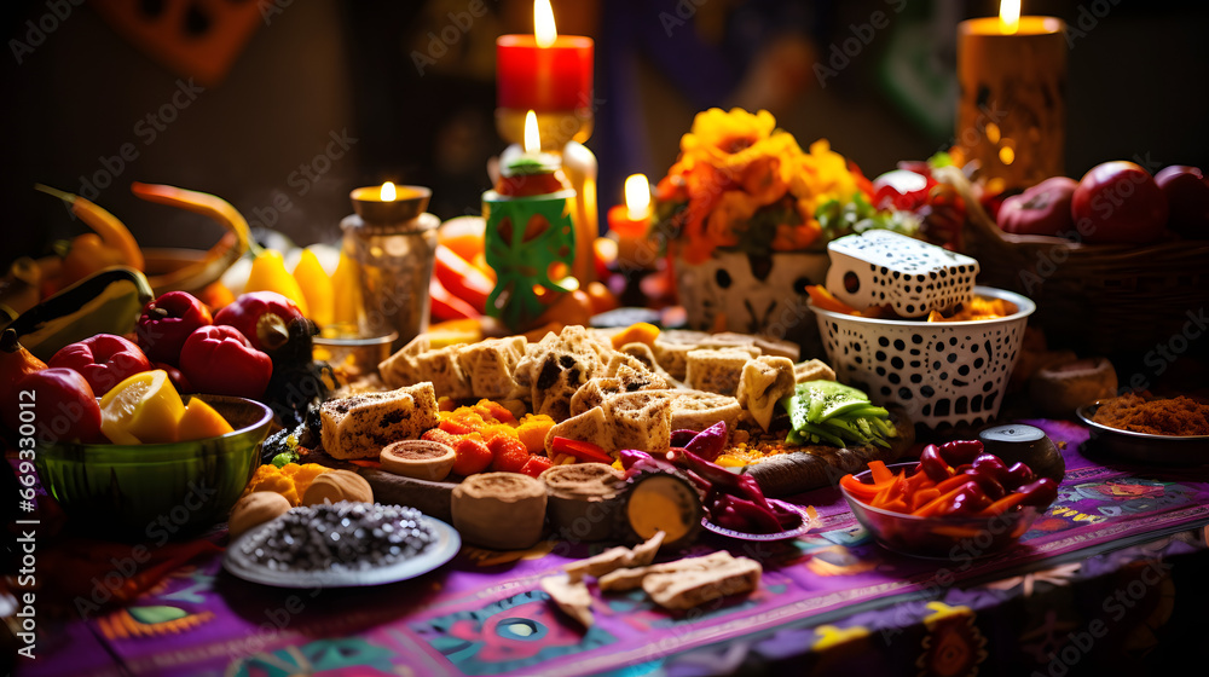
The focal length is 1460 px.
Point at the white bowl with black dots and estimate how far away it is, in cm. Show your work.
Position in the image: (929, 359)
Edges: (827, 357), (1013, 364)
Apparent size = √((1013 - 827)² + (364 - 357)²) = 186 px
Actual size ≈ 15.8 cm
Depth = focal length · actual size / apparent size = 1460 · 15.8 / 186 = 124.0 cm
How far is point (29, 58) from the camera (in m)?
1.789
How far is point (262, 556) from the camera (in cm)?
94.9
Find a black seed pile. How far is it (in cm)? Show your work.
Position in the image: (339, 537)
Edges: (239, 544), (431, 530)
Apparent size = √((431 - 239)² + (544 - 530)²) = 193 px
Actual size ≈ 12.7 cm
Depth = focal length · actual size / apparent size = 1460 · 12.7 / 193 = 96.1 cm
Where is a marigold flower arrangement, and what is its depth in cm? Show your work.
Position in the image: (759, 190)
Edges: (660, 183), (909, 217)
Apparent size = √((909 - 660)² + (217 - 183)²) = 251 px
Actual size ≈ 23.9 cm
Depth = focal length · actual size / apparent size = 1460 · 23.9 / 251 = 139.0 cm
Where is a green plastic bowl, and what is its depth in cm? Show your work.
Position in the image: (156, 478)
Edges: (57, 499), (258, 453)
Apparent size = √((258 - 57)² + (499 - 453)²) = 206 px
Actual size ≈ 14.4 cm
Depth = focal length · actual size / apparent size = 1460 · 14.4 / 206 = 102.1 cm
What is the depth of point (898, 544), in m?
1.010
